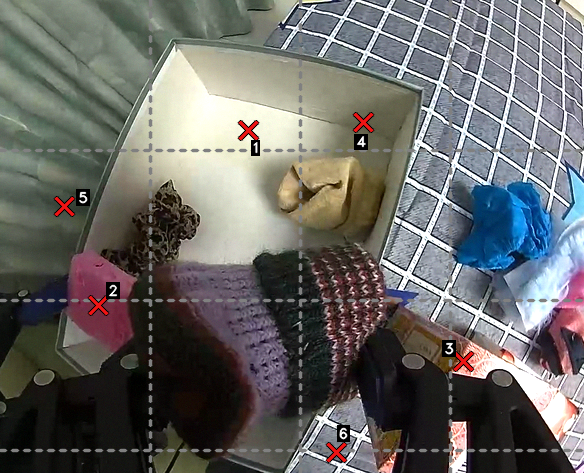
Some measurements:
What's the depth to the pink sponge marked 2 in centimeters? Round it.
15
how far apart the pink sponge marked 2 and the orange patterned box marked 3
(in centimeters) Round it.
19
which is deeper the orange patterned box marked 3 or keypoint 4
keypoint 4
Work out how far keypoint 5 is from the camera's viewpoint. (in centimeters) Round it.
71
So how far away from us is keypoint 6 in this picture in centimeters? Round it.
25
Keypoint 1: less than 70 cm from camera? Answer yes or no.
Yes
